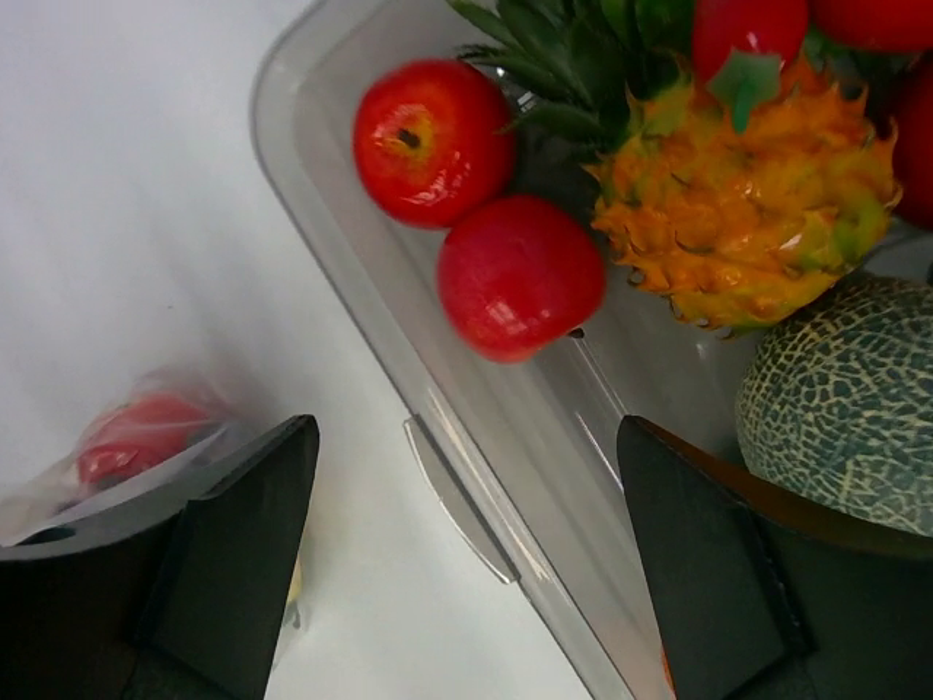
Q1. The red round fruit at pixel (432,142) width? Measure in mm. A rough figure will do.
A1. 74

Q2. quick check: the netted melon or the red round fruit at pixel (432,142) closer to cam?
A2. netted melon

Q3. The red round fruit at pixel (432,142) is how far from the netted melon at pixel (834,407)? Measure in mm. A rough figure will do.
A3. 187

